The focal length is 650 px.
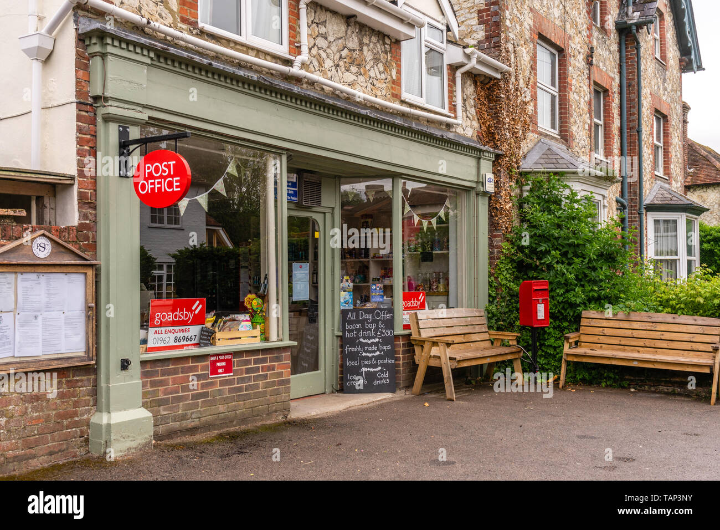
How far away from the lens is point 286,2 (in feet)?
23.9

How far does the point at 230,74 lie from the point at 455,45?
4.73 m

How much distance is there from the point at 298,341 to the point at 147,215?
301 cm

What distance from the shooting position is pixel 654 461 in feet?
18.4

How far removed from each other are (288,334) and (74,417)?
2.52m

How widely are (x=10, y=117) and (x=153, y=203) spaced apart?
64.5 inches

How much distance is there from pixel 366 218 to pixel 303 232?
3.54ft

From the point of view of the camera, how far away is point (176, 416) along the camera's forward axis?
19.7 feet

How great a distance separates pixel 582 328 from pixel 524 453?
4263 millimetres

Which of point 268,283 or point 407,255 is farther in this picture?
point 407,255

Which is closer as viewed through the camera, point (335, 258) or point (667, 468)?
point (667, 468)

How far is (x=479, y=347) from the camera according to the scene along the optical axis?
943cm

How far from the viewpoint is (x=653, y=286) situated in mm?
10625

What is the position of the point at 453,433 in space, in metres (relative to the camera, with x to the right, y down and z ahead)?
(0.94, 1.70, 6.59)

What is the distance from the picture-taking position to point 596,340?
9.46 meters

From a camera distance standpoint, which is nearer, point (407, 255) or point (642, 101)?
point (407, 255)

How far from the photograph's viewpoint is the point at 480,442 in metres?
6.23

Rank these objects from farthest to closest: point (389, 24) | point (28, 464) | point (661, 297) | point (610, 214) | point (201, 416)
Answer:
1. point (610, 214)
2. point (661, 297)
3. point (389, 24)
4. point (201, 416)
5. point (28, 464)

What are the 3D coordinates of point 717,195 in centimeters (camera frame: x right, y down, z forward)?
(1520, -293, 2773)

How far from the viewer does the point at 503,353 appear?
356 inches

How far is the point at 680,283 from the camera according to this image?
1173 centimetres

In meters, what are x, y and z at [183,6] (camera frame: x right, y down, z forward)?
(-1.67, -2.44, 6.16)

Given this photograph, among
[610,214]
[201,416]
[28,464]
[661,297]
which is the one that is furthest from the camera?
[610,214]
